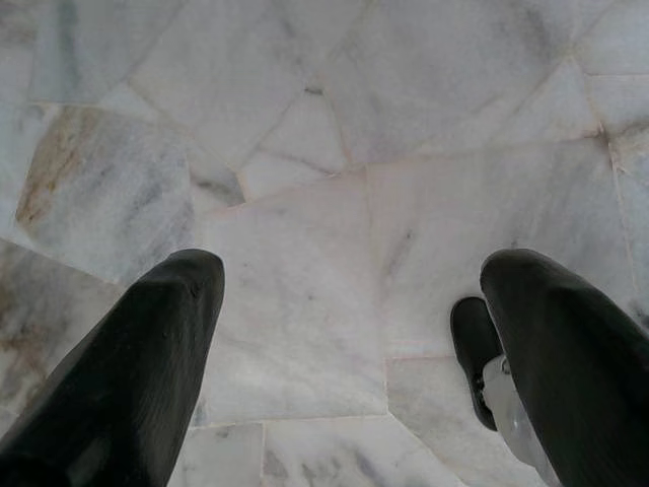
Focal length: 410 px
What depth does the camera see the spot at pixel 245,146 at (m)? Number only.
0.715

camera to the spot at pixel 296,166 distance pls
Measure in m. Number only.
0.693

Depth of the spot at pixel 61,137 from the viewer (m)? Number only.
0.825

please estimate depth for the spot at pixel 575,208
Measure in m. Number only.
0.607

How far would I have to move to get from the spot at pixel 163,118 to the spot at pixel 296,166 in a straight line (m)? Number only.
0.277

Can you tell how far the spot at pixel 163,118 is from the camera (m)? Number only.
0.760

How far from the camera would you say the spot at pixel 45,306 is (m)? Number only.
0.806

